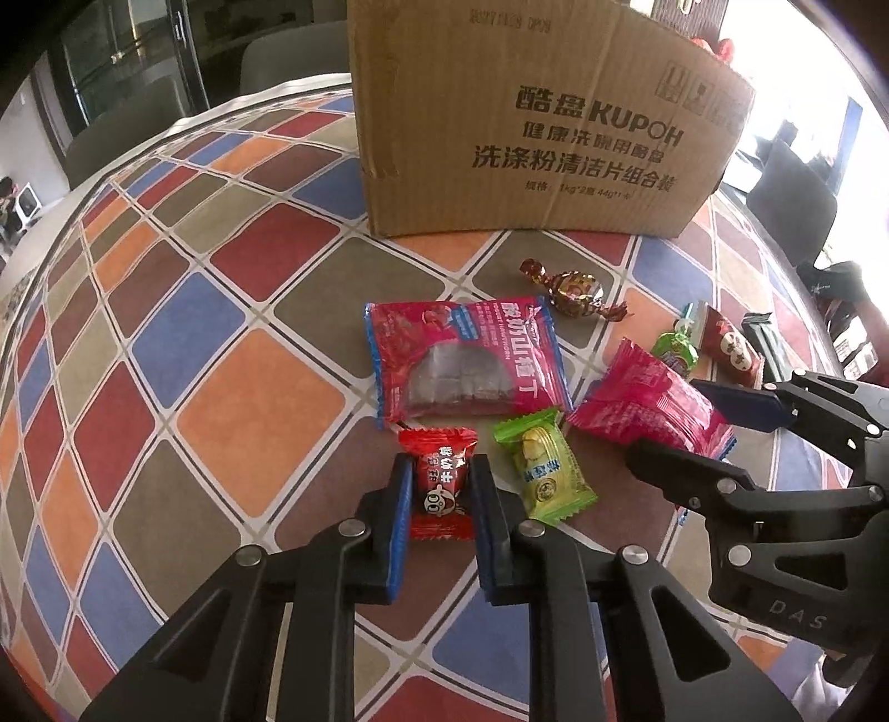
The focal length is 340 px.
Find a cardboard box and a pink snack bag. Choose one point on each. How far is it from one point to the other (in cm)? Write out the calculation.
Cardboard box: pixel (498, 114), depth ≈ 11.4 cm
Pink snack bag: pixel (443, 357), depth ≈ 13.3 cm
Difference in the image plane ≈ 10.9 cm
Depth difference = 13.3 − 11.4 = 1.9 cm
Distance = √(difference in the image plane² + depth difference²) = √(10.9² + 1.9²) = 11.1 cm
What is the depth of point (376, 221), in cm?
16.4
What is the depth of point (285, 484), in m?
0.122
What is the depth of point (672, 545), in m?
0.115
